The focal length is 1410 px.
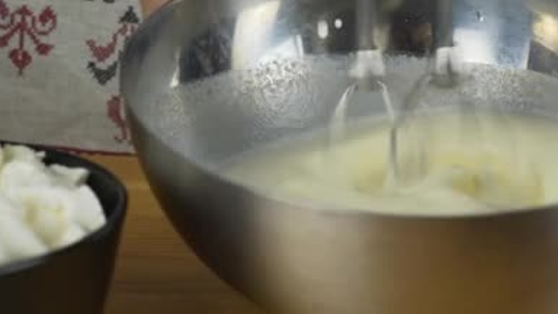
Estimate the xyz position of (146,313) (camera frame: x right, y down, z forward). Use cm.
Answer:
(-8, 9, 81)

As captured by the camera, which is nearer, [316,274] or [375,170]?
[316,274]

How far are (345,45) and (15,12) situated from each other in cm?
52

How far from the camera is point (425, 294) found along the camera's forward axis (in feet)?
2.22

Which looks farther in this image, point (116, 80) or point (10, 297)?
point (116, 80)

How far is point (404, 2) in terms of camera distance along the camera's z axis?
0.96 m

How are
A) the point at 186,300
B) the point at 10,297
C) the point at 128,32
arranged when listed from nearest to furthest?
the point at 10,297 < the point at 186,300 < the point at 128,32

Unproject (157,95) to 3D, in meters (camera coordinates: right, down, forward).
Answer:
(-0.08, -0.04, 0.89)

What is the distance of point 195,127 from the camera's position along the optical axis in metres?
0.90

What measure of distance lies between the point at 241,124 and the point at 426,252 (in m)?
0.28

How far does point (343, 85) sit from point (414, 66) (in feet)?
0.17

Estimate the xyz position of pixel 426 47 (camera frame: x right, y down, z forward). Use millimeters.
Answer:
(101, -75, 963)

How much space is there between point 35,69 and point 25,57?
16 millimetres

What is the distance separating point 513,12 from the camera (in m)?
0.94

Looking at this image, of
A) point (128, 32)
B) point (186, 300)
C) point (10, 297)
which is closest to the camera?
point (10, 297)

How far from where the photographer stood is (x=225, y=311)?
31.9 inches

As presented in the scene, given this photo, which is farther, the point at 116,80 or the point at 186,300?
the point at 116,80

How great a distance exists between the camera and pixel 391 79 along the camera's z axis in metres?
0.95

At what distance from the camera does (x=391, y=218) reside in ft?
2.11

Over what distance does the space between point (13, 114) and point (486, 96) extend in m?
0.66

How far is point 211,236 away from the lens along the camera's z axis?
0.72 metres

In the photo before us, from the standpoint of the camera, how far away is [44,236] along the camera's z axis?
68 centimetres

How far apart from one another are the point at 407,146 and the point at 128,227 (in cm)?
19
